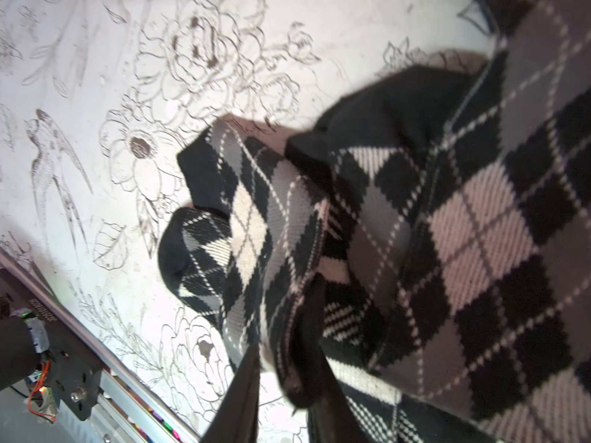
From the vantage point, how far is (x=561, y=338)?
0.291ft

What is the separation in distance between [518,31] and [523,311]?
0.085 metres

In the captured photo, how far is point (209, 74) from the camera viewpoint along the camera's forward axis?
0.515ft

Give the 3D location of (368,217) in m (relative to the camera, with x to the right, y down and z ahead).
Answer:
(0.030, -0.001, 0.105)

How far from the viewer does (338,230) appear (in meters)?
0.115

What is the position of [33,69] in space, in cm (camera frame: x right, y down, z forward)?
(-25.5, -13.8, 22.4)

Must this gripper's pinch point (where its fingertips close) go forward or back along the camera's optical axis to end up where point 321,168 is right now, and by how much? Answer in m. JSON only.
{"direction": "forward", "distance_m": 0.023}

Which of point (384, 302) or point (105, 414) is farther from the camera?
point (105, 414)

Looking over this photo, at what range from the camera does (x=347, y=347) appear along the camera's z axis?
11.6 cm

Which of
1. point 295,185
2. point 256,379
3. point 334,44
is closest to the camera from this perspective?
point 256,379

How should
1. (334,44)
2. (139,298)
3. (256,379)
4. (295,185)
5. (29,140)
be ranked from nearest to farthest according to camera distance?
1. (256,379)
2. (295,185)
3. (334,44)
4. (139,298)
5. (29,140)

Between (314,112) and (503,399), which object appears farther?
(314,112)

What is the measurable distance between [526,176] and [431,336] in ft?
0.205

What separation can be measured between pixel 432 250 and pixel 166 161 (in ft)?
0.578

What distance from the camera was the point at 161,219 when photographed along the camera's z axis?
187mm

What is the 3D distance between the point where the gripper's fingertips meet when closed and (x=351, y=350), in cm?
3.6

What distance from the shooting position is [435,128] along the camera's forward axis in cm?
9.5

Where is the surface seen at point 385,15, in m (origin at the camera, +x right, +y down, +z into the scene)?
(0.043, -0.092, 0.120)

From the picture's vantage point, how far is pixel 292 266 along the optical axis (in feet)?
0.295

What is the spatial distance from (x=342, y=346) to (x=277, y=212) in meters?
0.065

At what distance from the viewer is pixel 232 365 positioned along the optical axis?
0.573 ft

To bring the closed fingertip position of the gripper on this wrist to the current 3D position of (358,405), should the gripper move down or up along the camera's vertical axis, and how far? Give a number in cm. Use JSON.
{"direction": "down", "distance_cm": 3.1}

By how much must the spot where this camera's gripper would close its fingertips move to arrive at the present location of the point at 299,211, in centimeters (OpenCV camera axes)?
(0.6, -5.3, 0.2)

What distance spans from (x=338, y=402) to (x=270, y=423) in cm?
13.9

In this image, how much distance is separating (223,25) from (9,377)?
35.2 centimetres

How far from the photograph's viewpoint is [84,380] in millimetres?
236

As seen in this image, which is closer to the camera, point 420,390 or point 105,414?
point 420,390
